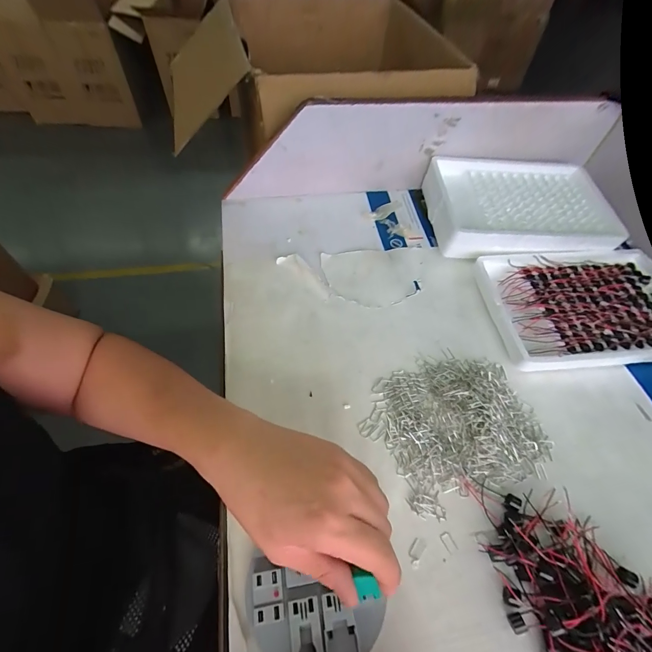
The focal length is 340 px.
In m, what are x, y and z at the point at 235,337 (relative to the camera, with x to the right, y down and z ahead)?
(-0.100, 0.013, 0.380)

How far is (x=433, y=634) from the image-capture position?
25.4 centimetres

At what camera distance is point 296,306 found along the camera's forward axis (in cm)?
41.4

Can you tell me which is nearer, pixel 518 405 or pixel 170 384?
pixel 170 384

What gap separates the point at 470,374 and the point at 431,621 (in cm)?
21.9

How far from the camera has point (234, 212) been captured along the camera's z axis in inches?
19.31

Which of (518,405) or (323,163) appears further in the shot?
(323,163)

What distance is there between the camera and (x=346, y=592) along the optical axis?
23.0 centimetres

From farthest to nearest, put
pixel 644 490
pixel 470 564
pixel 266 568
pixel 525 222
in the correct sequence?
1. pixel 525 222
2. pixel 644 490
3. pixel 470 564
4. pixel 266 568

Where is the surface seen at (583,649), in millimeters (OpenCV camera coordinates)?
(180, 226, 239)

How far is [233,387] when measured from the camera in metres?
0.34

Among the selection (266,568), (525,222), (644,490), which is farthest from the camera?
(525,222)

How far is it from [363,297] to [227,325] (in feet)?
0.55

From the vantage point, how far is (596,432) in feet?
1.15

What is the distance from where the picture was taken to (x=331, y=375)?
366mm

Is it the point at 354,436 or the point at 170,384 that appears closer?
the point at 170,384

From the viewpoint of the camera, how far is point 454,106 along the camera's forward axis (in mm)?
458

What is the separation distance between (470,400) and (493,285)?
0.549 ft

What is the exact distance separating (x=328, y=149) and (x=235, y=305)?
24.4 centimetres

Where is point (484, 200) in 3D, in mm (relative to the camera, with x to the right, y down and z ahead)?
(225, -179, 488)

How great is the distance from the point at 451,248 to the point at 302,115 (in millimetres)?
251

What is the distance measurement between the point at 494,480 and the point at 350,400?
0.15 m

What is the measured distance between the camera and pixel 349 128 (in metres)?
0.44
